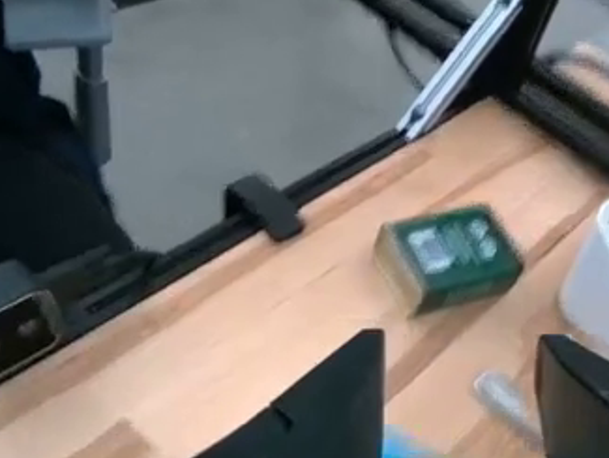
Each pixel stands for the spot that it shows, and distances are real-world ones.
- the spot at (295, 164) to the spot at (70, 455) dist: 1.42 m.
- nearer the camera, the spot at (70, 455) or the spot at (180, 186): The spot at (70, 455).
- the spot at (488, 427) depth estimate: 0.34 m.
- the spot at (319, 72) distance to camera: 2.00 m.
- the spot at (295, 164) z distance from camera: 1.70 m.
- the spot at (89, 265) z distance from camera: 0.34 m.
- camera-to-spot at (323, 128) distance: 1.81 m.
